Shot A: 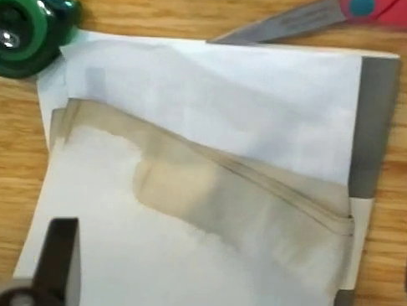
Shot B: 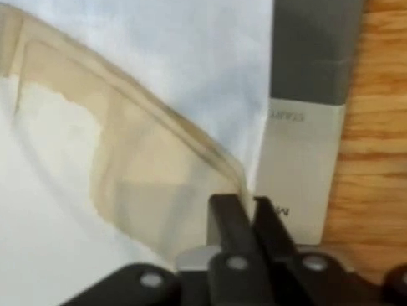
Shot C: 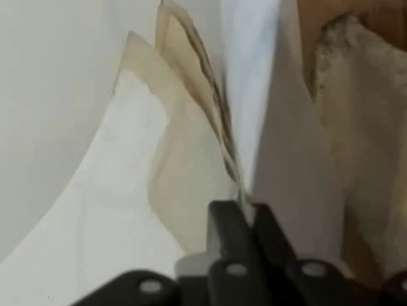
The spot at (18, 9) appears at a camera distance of 14.0 inches.
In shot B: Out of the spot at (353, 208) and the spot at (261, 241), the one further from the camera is the spot at (353, 208).
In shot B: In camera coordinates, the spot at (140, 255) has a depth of 8.3 inches.
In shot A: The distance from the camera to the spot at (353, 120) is 10.7 inches.
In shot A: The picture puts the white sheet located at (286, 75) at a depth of 10.6 inches.
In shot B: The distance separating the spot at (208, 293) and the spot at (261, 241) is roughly 1.1 inches.
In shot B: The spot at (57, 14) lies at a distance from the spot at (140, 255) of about 3.4 inches.
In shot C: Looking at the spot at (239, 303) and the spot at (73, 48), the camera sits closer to the spot at (239, 303).
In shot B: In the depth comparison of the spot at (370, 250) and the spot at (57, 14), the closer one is the spot at (57, 14).
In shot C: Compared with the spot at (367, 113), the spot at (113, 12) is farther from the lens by 4.9 inches.
